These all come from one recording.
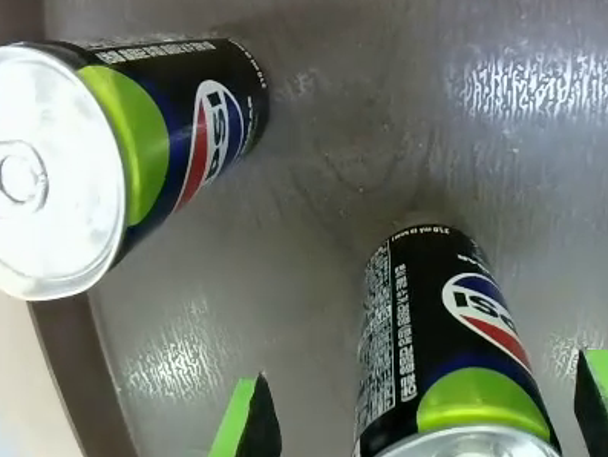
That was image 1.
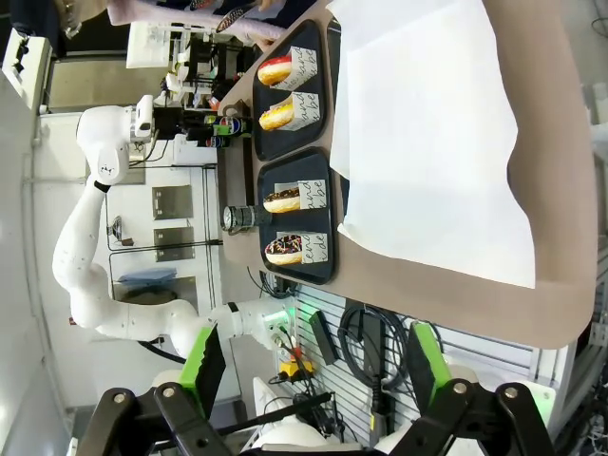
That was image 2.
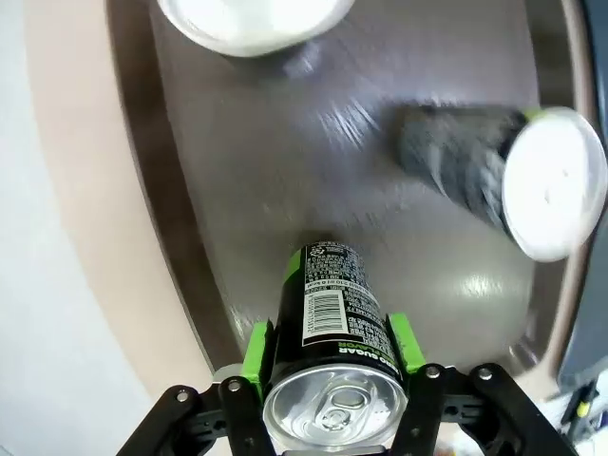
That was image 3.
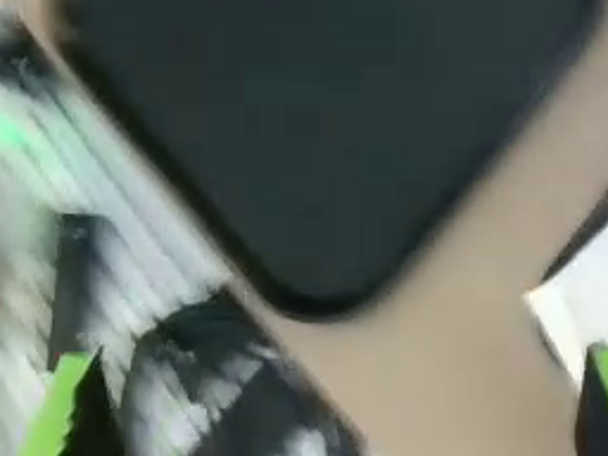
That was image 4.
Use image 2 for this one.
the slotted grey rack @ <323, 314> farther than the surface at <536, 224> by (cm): 66
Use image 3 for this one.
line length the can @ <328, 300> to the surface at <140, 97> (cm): 15
